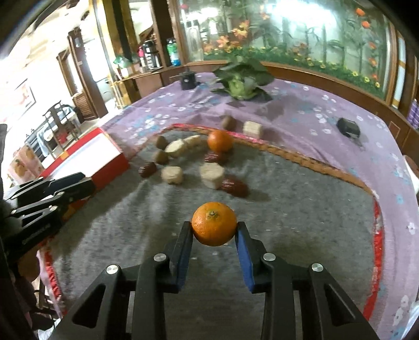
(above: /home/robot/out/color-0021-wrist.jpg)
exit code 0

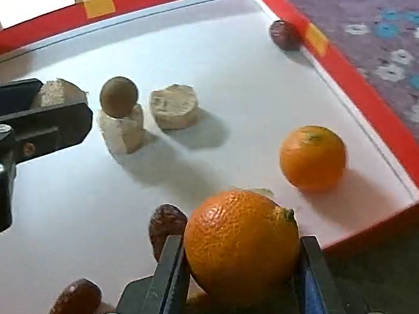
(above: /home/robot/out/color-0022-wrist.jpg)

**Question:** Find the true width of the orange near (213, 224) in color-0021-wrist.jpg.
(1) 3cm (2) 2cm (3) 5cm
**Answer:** 1

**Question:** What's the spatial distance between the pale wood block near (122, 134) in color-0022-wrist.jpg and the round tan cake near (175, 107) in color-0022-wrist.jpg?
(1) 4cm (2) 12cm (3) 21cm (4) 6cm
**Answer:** 1

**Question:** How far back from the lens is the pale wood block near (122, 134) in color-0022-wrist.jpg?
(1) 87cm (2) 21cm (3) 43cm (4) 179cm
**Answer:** 2

